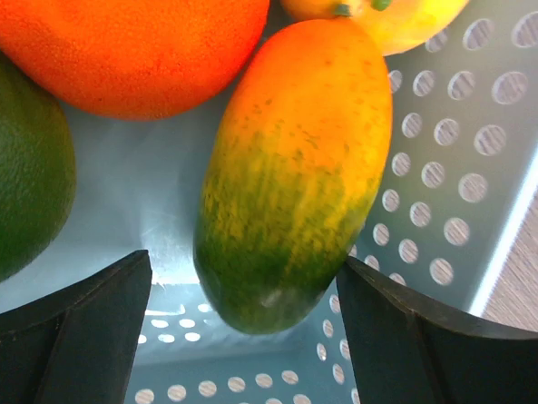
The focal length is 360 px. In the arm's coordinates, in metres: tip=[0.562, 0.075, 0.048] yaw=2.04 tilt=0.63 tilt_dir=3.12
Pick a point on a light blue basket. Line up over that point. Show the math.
Light blue basket: at (460, 181)
Going straight down, the gripper lands at: (242, 260)
Offset right in the image ~ 0.055 m
Offset up in the image ~ 0.040 m
Image right, in the arm's axes = (cos(yaw), sin(yaw)) = (cos(2.04), sin(2.04)) = (-0.452, 0.892)
Image up, in the arm's axes = (-sin(yaw), cos(yaw)) = (-0.892, -0.452)
Move = offset right * image right + offset up * image up = 0.055 * (-0.452, 0.892) + 0.040 * (-0.892, -0.452) = (-0.061, 0.031) m
Target = tip + move = (0.562, 0.075) + (-0.061, 0.031) = (0.501, 0.106) m
Distance to move = sqrt((-0.061)**2 + 0.031**2) = 0.068 m
Lined up already (within 0.02 m)? 0.068 >= 0.02, so no
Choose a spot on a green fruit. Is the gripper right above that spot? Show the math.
Green fruit: at (16, 165)
Going straight down, the gripper lands at: (242, 260)
Offset right in the image ~ -0.068 m
Offset up in the image ~ 0.049 m
Image right, in the arm's axes = (cos(yaw), sin(yaw)) = (cos(2.04), sin(2.04)) = (-0.452, 0.892)
Image up, in the arm's axes = (-sin(yaw), cos(yaw)) = (-0.892, -0.452)
Move = offset right * image right + offset up * image up = -0.068 * (-0.452, 0.892) + 0.049 * (-0.892, -0.452) = (-0.013, -0.083) m
Target = tip + move = (0.562, 0.075) + (-0.013, -0.083) = (0.549, -0.008) m
Distance to move = sqrt((-0.013)**2 + (-0.083)**2) = 0.084 m
Lined up (within 0.02 m)? 0.084 >= 0.02, so no
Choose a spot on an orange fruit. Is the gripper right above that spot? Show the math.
Orange fruit: at (130, 59)
Going straight down, the gripper lands at: (242, 260)
Offset right in the image ~ -0.039 m
Offset up in the image ~ 0.073 m
Image right, in the arm's axes = (cos(yaw), sin(yaw)) = (cos(2.04), sin(2.04)) = (-0.452, 0.892)
Image up, in the arm's axes = (-sin(yaw), cos(yaw)) = (-0.892, -0.452)
Move = offset right * image right + offset up * image up = -0.039 * (-0.452, 0.892) + 0.073 * (-0.892, -0.452) = (-0.047, -0.068) m
Target = tip + move = (0.562, 0.075) + (-0.047, -0.068) = (0.515, 0.007) m
Distance to move = sqrt((-0.047)**2 + (-0.068)**2) = 0.083 m
Lined up (within 0.02 m)? 0.083 >= 0.02, so no
